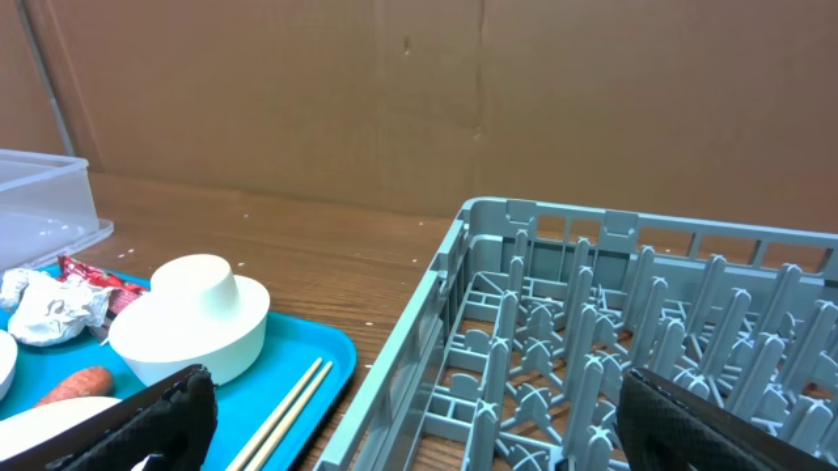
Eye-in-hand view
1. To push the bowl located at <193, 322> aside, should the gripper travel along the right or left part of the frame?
left
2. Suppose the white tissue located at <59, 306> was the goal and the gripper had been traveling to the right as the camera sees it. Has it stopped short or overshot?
overshot
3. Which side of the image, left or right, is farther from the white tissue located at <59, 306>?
right
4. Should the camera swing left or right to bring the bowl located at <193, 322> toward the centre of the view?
left
